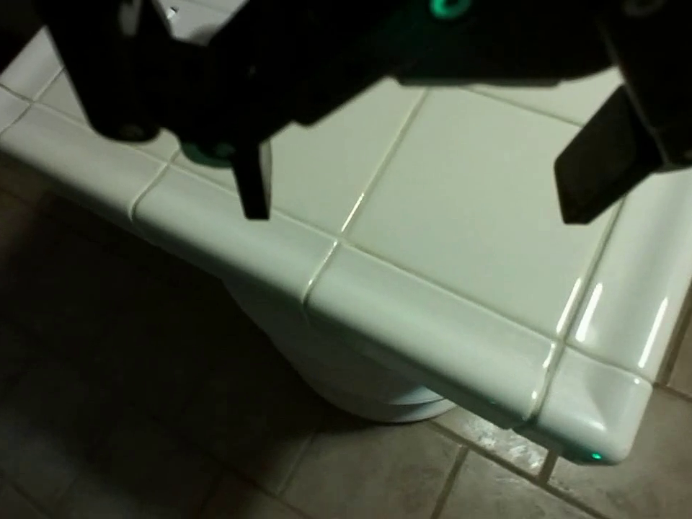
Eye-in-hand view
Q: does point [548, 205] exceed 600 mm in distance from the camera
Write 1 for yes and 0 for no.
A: 0
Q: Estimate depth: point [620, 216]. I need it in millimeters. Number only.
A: 323
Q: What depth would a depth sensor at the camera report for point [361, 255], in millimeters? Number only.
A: 326
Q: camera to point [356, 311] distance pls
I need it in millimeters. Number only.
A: 314
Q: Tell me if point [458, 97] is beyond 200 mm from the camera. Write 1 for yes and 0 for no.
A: 1
